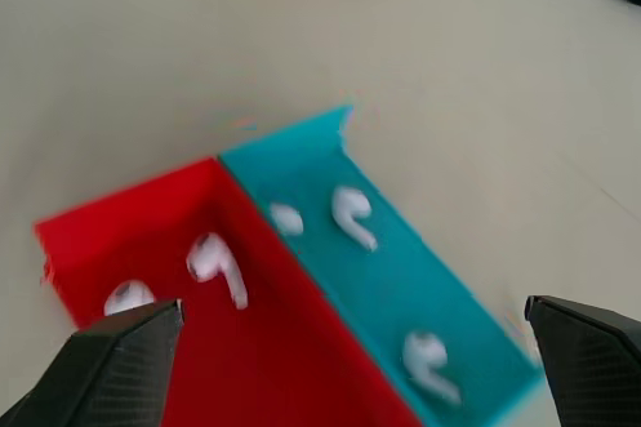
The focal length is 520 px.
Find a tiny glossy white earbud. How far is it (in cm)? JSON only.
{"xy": [423, 352], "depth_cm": 22.6}
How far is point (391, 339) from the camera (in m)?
0.233
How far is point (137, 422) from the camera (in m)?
0.079
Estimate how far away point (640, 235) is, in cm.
30.3
